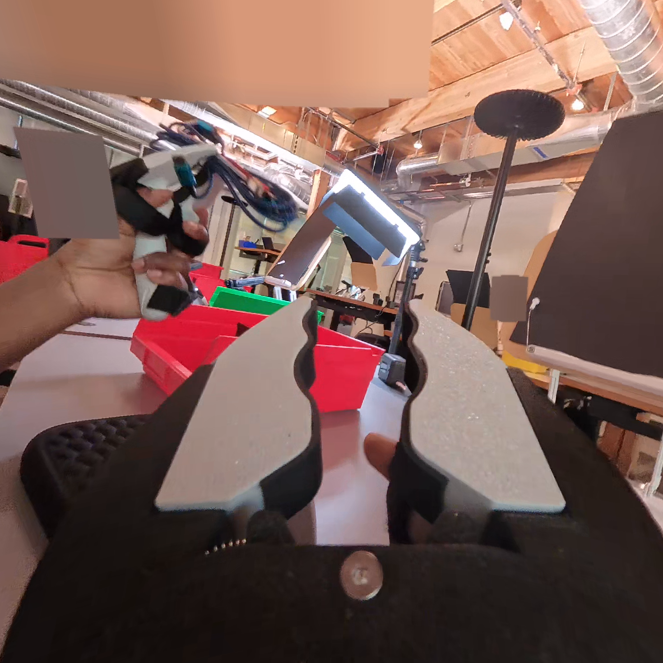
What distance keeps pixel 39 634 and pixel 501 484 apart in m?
0.071

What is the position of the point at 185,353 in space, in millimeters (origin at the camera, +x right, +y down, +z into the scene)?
(-214, 31, 567)

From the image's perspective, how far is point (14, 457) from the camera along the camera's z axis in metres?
0.292

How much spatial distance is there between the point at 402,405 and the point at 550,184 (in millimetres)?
5140

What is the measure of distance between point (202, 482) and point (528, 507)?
58 millimetres

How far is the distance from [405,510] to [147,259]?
0.291 metres

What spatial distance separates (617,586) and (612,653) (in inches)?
0.47

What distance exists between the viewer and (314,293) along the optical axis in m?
3.577

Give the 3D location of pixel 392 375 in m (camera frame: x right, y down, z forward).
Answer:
(0.140, 0.095, 0.799)

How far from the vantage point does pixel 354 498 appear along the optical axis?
1.081 ft

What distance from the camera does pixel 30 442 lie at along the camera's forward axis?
0.946ft

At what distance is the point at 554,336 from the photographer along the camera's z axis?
0.514m

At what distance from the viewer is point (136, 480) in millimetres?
70

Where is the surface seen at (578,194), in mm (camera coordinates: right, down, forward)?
(420, -232, 576)

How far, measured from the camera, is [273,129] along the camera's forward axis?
484.2cm

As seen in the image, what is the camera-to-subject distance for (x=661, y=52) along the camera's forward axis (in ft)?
6.463

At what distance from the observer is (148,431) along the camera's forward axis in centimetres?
7.9
